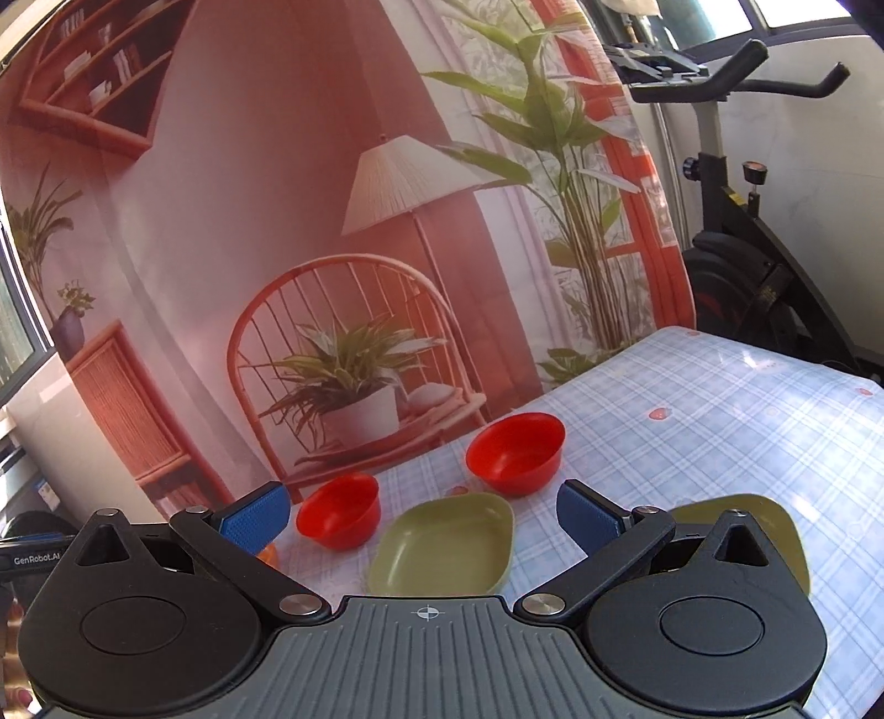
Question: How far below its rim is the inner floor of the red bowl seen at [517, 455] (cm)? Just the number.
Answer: 4.3

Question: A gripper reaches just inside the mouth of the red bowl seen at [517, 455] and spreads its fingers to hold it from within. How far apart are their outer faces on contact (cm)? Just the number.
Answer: 10.6

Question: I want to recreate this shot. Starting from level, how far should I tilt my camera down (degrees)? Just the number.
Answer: 20

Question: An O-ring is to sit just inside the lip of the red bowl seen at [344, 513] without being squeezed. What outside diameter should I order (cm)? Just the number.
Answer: 10.4

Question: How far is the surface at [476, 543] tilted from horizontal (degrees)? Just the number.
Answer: 3

